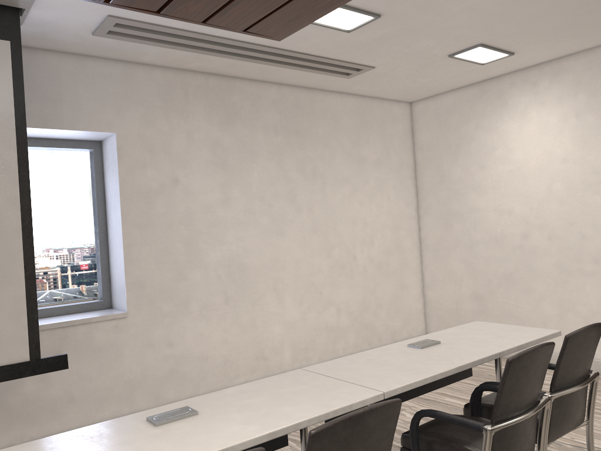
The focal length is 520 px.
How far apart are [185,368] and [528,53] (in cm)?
411

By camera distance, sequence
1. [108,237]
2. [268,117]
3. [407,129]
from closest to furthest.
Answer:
[108,237], [268,117], [407,129]

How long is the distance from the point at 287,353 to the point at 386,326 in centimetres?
139

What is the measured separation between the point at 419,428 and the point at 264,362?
253 cm

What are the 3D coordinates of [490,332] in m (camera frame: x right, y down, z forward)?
(1.15, 0.65, 3.15)

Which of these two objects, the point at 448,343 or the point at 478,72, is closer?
the point at 448,343

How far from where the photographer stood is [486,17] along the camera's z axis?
378cm

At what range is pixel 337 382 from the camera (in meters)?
2.34

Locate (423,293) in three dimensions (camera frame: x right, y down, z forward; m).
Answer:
(1.49, 0.82, 6.29)

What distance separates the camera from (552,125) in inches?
195

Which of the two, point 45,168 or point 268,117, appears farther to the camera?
point 268,117

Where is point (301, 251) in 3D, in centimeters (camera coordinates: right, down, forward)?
(1, 25, 520)

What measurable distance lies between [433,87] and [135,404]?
4.30 m

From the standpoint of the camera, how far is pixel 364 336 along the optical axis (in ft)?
18.6

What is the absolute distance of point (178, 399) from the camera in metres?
4.34

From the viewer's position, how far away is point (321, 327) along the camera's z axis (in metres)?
5.31

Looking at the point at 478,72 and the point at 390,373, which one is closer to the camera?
the point at 390,373

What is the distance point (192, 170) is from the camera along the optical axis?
4.52 metres

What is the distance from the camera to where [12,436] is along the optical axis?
3.59 meters

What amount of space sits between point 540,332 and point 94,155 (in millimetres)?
3621

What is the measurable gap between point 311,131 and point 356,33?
5.01ft

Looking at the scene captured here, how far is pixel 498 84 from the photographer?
539cm

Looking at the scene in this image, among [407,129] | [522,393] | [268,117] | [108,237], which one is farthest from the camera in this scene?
[407,129]
